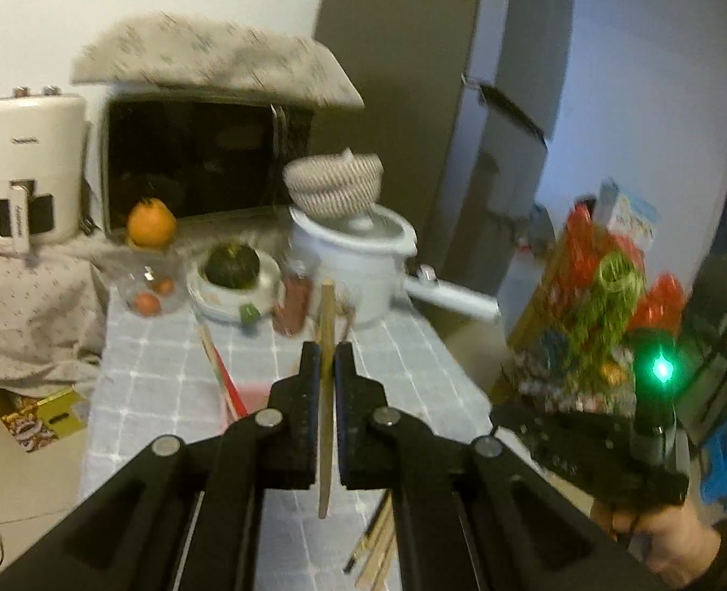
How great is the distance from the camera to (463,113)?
0.611m

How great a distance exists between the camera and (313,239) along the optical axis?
20.66 inches

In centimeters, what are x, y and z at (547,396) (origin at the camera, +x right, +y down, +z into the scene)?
(40.5, 22.3, 61.7)

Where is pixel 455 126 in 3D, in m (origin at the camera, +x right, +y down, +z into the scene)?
(0.211, -0.361, 0.633)

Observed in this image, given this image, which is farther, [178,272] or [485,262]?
[485,262]

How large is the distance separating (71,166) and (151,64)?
0.257 metres

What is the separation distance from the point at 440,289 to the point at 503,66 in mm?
502

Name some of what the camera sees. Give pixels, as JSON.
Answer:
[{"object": "wooden chopstick", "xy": [325, 416]}]

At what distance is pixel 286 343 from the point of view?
1.775 ft

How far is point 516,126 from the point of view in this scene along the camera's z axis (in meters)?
0.741

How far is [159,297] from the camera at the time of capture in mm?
518

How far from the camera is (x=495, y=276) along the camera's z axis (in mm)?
1288

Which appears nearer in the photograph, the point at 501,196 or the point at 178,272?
the point at 178,272

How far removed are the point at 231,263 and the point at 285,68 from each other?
39.2cm

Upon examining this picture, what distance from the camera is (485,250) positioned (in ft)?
3.240

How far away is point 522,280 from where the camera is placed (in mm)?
1944

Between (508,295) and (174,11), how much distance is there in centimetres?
188.6

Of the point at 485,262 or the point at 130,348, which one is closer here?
the point at 130,348
